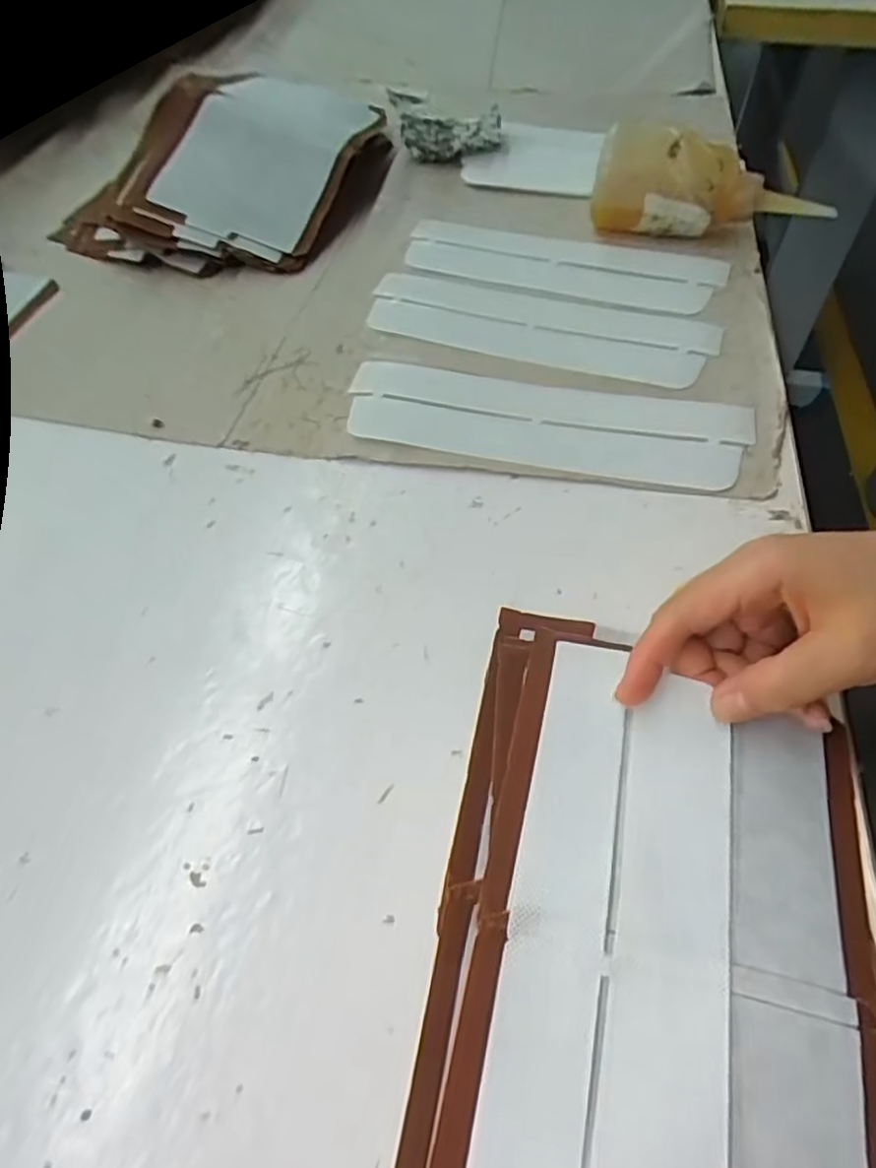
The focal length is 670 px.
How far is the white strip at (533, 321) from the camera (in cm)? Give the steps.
Edge pixels: (373, 296), (718, 354)
Actual size ≈ 22.4 cm
Size in the image = √((718 − 373)² + (354 − 296)²) = 350 px
Distance = focal length × actual size / size in the image = 670 × 22.4 / 350 = 42.9 cm
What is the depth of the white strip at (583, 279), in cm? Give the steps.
Edge pixels: (408, 249), (713, 291)
Actual size ≈ 21.7 cm
Size in the image = √((713 − 408)² + (291 − 249)²) = 308 px
Distance = focal length × actual size / size in the image = 670 × 21.7 / 308 = 47.2 cm
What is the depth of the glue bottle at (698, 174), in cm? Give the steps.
Edge pixels: (592, 190), (836, 209)
Actual size ≈ 17.3 cm
Size in the image = √((836 − 592)² + (209 − 190)²) = 245 px
Distance = focal length × actual size / size in the image = 670 × 17.3 / 245 = 47.3 cm
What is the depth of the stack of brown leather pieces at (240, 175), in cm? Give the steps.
Edge pixels: (51, 239), (384, 113)
Actual size ≈ 27.7 cm
Size in the image = √((384 − 51)² + (239 − 113)²) = 356 px
Distance = focal length × actual size / size in the image = 670 × 27.7 / 356 = 52.1 cm
